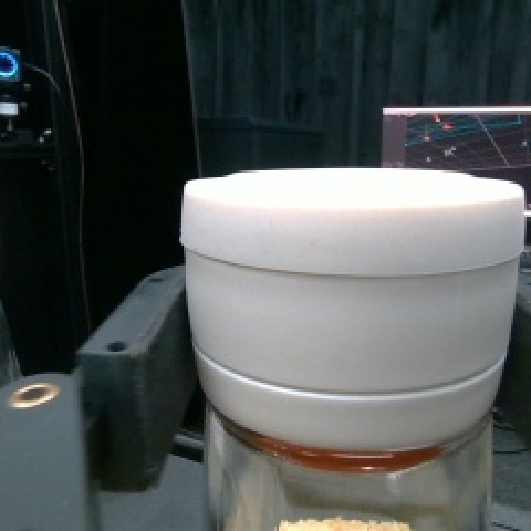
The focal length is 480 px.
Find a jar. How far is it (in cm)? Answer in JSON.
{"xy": [352, 259], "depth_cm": 6.2}
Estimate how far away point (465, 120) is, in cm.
196.1
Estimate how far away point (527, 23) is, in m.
2.05
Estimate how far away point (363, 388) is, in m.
0.07
